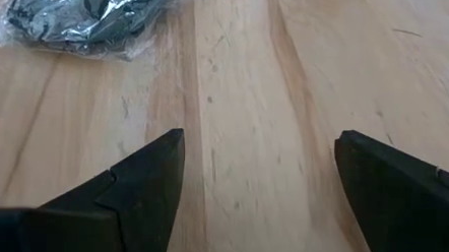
### Is the gripper going to be short of the plastic-wrapped dark puck located at (x=89, y=2) even after moving 4 centimetres in the direction it points?
Yep

### How far left/right must the TCP travel to sit in line with the plastic-wrapped dark puck located at (x=89, y=2)? A rough figure will do. Say it as you would aloud.
Left eight centimetres

### Vertically, in the gripper's view, how far is the plastic-wrapped dark puck located at (x=89, y=2) from the jaws' center line? A rough figure will do. Say it as you would aloud.
Up four centimetres

